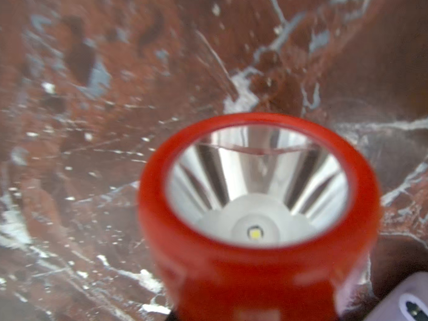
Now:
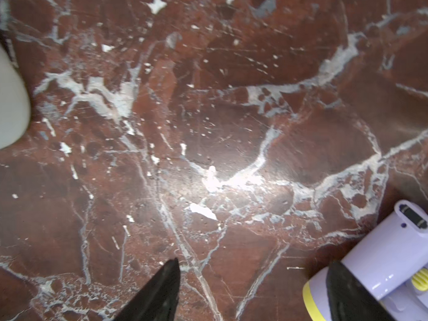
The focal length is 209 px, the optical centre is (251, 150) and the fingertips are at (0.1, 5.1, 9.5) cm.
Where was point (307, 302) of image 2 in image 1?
out of view
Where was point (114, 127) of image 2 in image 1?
[25, 254]
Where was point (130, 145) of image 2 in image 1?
[51, 266]
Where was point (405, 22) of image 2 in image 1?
[319, 25]
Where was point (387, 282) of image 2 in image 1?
out of view
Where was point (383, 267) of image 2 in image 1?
out of view
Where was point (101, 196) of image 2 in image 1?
[57, 311]
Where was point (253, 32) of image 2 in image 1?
[101, 118]
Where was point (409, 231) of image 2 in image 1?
out of view
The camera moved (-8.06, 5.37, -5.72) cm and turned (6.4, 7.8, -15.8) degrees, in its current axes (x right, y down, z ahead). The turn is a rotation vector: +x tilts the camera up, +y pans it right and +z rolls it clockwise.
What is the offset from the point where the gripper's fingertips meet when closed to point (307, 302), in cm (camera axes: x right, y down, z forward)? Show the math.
In image 1: out of view, so can't triangulate
Estimated depth: about 18.2 cm
Right of the camera: about 4.9 cm
Down from the camera: about 12.5 cm
From the fingertips = (right, down, depth) - fingertips = (4.9, 12.5, 18.2) - (0.1, 5.1, 9.5) = (4.8, 7.4, 8.7) cm
Would the fingertips close on that exact spot? no
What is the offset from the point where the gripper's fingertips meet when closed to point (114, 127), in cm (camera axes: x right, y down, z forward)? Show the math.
In image 1: (25, 254)
Lens distortion: small
Without the rotation = (25, 254) rotated by (-6.4, -7.8, 15.8) degrees = (-95, 220)
Parallax in x = -95 - 114 = -209 px
Pixels from centre = -95 - 251 = -346 px
Depth = (focal length * move right - pixels from centre * move ahead) / parallax = (209 * (-8.06) - (-346) * (-5.72)) / (-209) = (-1684.54 - 1979.12) / (-209) = -3663.66 / (-209) = 17.5 cm
Right of the camera = (x - centre x) * depth / focal length = (114 - 251) * 17.5 / 209 = -11.5 cm
Down from the camera = (y - centre y) * depth / focal length = (127 - 150) * 17.5 / 209 = -1.9 cm
From the fingertips = (right, down, depth) - fingertips = (-11.5, -1.9, 17.5) - (0.1, 5.1, 9.5) = (-11.6, -7.0, 8.0) cm
Would the fingertips close on that exact spot? no
